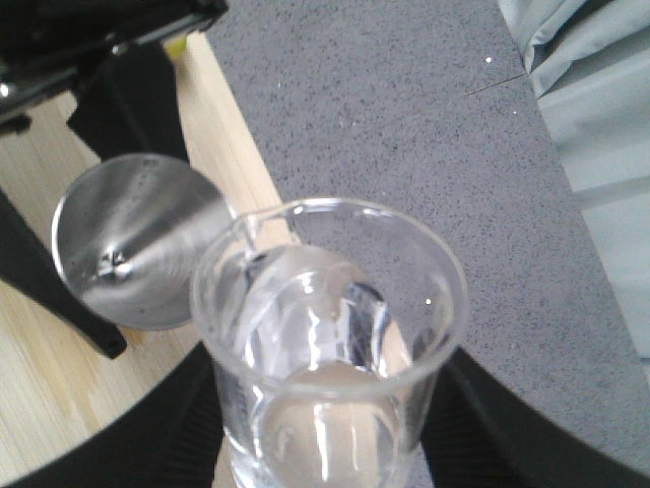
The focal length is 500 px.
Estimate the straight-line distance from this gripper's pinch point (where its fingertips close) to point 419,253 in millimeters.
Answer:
308

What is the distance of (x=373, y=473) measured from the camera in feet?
0.357

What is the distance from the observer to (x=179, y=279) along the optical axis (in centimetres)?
14.0

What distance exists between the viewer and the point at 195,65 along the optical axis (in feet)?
0.981

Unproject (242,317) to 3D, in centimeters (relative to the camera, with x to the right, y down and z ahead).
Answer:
(-1.9, 1.8, 10.8)

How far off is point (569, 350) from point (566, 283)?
0.205 ft

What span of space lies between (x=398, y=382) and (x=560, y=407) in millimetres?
412

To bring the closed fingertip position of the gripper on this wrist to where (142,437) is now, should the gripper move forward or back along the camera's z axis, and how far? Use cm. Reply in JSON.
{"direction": "back", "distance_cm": 4.4}

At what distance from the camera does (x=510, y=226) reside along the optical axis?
1.484ft

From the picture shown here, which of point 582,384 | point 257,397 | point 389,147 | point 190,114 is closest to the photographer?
point 257,397

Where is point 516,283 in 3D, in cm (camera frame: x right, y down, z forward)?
(16.7, 4.4, 44.4)

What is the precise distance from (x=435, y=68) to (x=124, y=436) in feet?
1.373

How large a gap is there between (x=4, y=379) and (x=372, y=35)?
0.339 meters

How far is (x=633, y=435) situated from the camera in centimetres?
49.8

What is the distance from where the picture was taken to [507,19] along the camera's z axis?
1.635 feet

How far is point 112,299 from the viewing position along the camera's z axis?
126 millimetres

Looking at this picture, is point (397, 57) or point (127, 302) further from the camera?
point (397, 57)

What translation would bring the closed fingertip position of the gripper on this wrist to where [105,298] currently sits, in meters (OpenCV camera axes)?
(-0.056, -0.016, 0.007)

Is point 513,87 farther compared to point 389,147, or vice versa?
point 513,87

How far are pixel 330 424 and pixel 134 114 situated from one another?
0.318 ft

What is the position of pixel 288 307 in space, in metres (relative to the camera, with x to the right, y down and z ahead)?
(-0.009, 0.016, 0.110)

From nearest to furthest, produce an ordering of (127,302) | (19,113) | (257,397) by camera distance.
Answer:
(257,397) → (127,302) → (19,113)

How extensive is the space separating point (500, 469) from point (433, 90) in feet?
1.307

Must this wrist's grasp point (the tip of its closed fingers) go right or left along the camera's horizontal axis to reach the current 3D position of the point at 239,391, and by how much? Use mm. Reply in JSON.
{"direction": "left", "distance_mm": 19}

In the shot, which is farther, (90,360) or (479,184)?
(479,184)

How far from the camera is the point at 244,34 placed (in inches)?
13.43

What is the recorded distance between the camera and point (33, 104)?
14.6cm
